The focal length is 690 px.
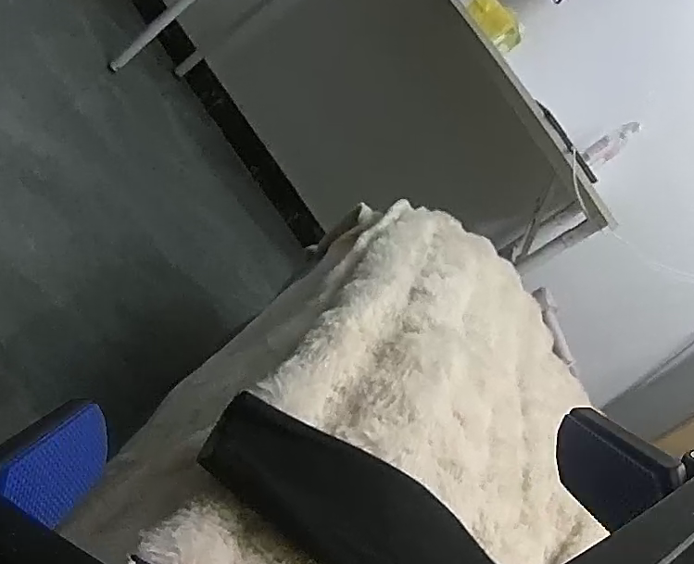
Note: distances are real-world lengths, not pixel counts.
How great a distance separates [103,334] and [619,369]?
4.607 ft

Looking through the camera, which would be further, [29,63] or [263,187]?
[263,187]

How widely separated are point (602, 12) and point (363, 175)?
80.1cm

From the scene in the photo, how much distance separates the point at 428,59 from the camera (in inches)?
70.78

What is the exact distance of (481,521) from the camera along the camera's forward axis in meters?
0.46

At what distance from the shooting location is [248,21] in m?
1.90

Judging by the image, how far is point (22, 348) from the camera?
921 millimetres

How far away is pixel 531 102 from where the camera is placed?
4.430 ft

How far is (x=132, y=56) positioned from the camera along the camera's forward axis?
1608 mm

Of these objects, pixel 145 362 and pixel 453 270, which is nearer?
pixel 453 270

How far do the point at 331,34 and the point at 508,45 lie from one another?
0.50 metres

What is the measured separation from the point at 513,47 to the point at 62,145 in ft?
3.68

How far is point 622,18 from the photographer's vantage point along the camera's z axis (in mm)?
1654

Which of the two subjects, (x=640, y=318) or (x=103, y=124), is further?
(x=640, y=318)

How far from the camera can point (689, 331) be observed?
1.79m

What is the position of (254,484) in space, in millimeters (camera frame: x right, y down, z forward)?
(-43, 95, 313)

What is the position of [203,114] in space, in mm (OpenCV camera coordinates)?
(-413, -481, 1939)
